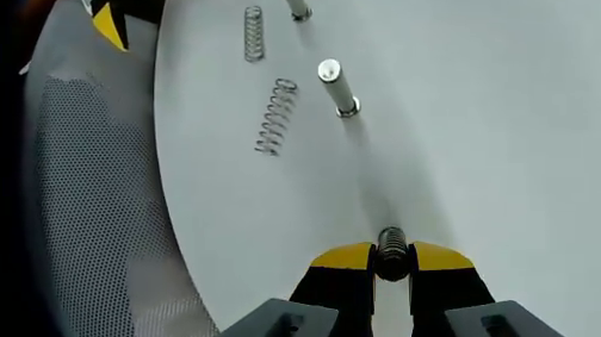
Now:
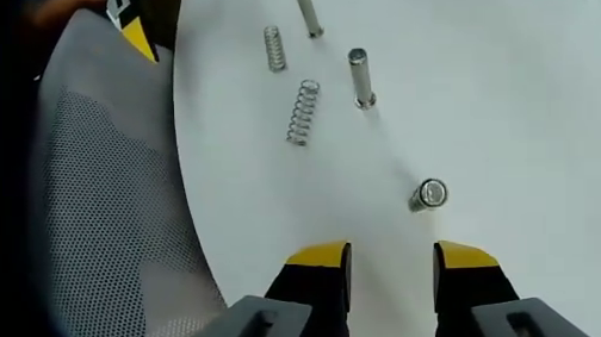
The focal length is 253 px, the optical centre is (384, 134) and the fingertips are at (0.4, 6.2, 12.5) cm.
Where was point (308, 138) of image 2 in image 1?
[280, 147]
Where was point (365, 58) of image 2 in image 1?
[340, 73]
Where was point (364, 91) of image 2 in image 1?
[344, 99]
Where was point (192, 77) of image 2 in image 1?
[173, 57]
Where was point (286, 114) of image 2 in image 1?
[258, 117]
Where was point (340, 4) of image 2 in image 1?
out of view
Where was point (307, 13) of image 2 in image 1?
out of view
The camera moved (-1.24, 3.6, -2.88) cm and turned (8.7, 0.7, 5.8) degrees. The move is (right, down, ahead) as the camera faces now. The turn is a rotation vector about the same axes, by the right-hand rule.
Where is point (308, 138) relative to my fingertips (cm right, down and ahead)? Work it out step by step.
In image 1: (280, 147)
Lens distortion: small
With the camera's turn undone = (280, 147) rotated by (-8.7, -0.7, -5.8) degrees = (278, 197)
Disparity in y = 197 - 138 = 59 px
Pixels from centre = 197 - 134 = 63 px
Depth = (focal length · move down - pixels from centre · move ahead) / disparity = (253 · 3.6 - 63 · (-2.88)) / 59 = (910.8 - (-181.44)) / 59 = 1092.24 / 59 = 18.5 cm
Right of the camera = (x - centre x) · depth / focal length = (308 - 384) · 18.5 / 253 = -5.6 cm
Down from the camera = (y - centre y) · depth / focal length = (138 - 134) · 18.5 / 253 = 0.3 cm
Offset = (right, down, depth) - fingertips = (-5.6, 0.3, 18.5) - (0.4, 6.2, 12.5) = (-6.0, -5.9, 6.0) cm
Would closing now pinch that exact spot? no
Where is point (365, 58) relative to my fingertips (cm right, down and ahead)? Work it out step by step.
In image 1: (340, 73)
Lens distortion: small
With the camera's turn undone = (340, 73) rotated by (-8.7, -0.7, -5.8) degrees = (334, 117)
Disparity in y = 117 - 58 = 59 px
Pixels from centre = 117 - 134 = -17 px
Depth = (focal length · move down - pixels from centre · move ahead) / disparity = (253 · 3.6 - (-17) · (-2.88)) / 59 = (910.8 - 48.96) / 59 = 861.84 / 59 = 14.6 cm
Right of the camera = (x - centre x) · depth / focal length = (365 - 384) · 14.6 / 253 = -1.1 cm
Down from the camera = (y - centre y) · depth / focal length = (58 - 134) · 14.6 / 253 = -4.4 cm
Offset = (right, down, depth) - fingertips = (-1.1, -4.4, 14.6) - (0.4, 6.2, 12.5) = (-1.5, -10.6, 2.1) cm
Would closing now pinch that exact spot? no
